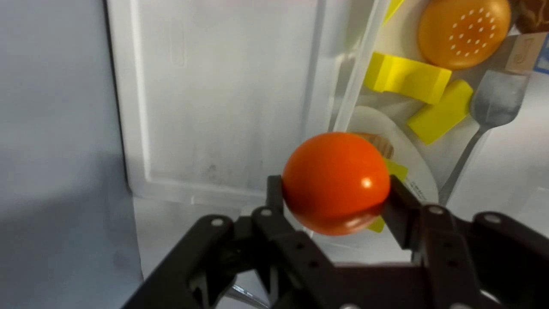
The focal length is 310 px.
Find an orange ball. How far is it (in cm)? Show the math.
Position in the image: (336, 182)
Endpoints: (283, 188), (390, 180)
Size in the image = √((390 − 283)² + (188 − 180)²) = 107 px
Actual size ≈ 5.0 cm
Depth = focal length × actual size / size in the image = 310 × 5.0 / 107 = 14.5 cm
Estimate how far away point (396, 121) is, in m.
0.309
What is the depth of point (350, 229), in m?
0.147
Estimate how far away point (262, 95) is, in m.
0.306
